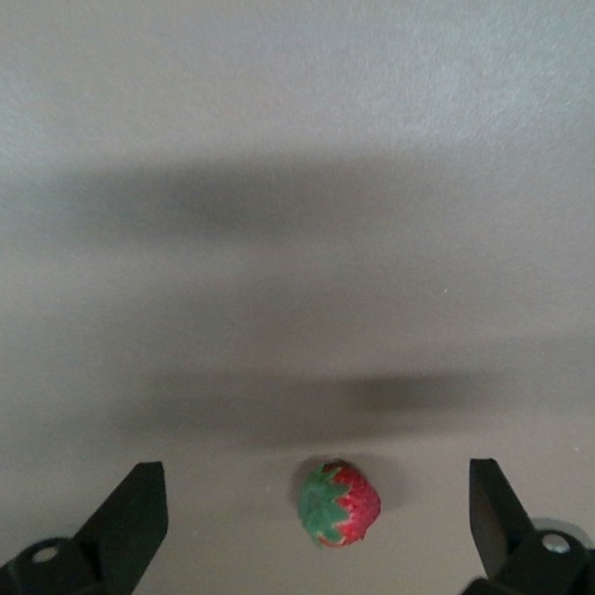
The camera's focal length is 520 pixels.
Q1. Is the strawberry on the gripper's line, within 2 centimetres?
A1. No.

